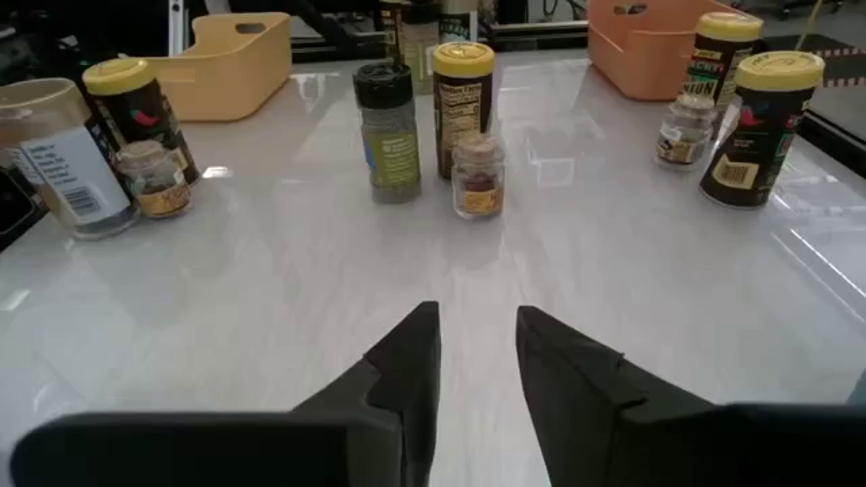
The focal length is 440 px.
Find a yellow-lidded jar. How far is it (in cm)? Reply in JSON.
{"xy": [464, 60], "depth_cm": 33.9}
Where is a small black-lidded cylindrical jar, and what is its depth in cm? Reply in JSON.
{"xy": [383, 79], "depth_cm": 32.2}
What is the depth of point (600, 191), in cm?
36.5
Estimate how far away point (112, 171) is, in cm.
34.6
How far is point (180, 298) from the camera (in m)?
0.297
